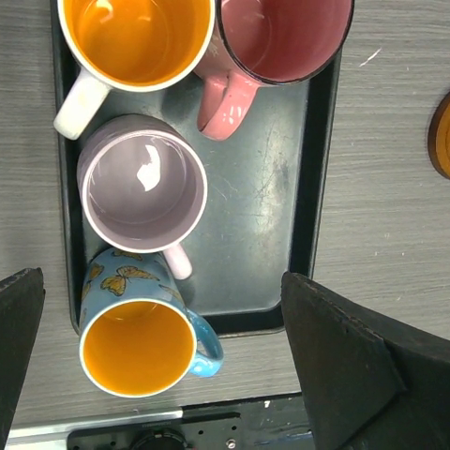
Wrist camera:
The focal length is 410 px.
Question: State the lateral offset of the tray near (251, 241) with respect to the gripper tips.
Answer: Right by 8.8 centimetres

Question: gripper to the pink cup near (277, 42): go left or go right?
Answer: Right

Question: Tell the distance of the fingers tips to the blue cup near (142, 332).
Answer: ~22.2 centimetres

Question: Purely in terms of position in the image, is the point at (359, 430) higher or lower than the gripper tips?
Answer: Lower

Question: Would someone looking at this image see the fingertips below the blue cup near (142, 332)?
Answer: No

